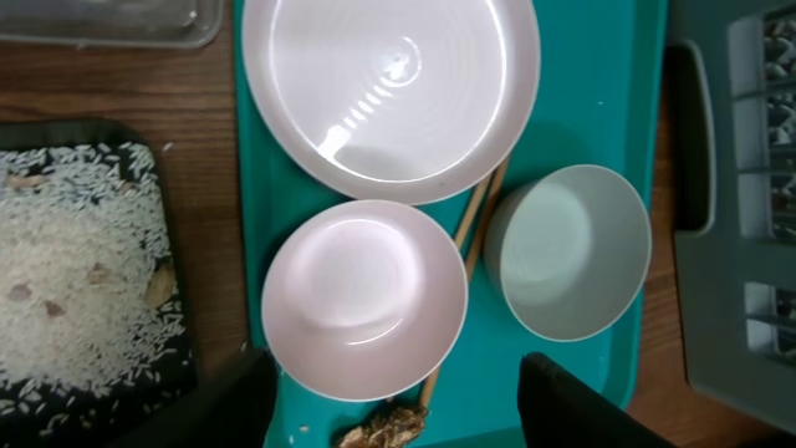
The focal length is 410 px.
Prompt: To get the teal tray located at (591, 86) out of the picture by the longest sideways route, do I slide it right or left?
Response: left

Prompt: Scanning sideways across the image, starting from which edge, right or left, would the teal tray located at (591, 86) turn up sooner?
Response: right

